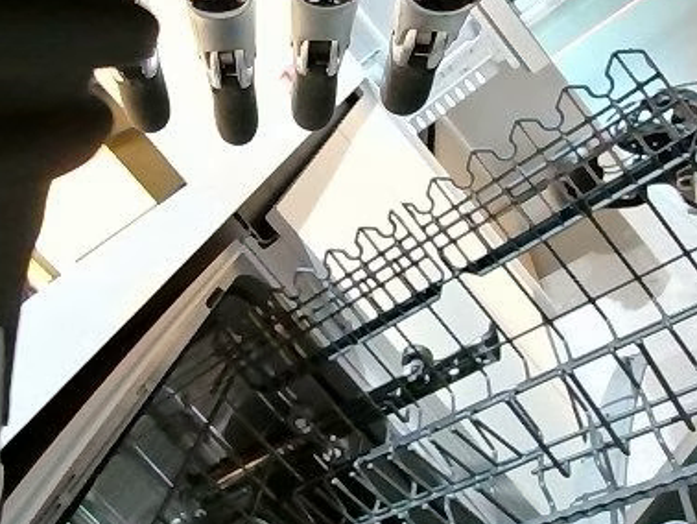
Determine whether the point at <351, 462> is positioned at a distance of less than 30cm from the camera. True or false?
False
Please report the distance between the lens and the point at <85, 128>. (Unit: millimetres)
About 60mm
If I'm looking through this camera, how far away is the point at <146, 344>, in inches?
About 16in
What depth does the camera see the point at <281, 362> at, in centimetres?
About 56cm
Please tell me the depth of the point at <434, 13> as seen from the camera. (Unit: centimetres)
About 14cm
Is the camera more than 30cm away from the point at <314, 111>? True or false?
False
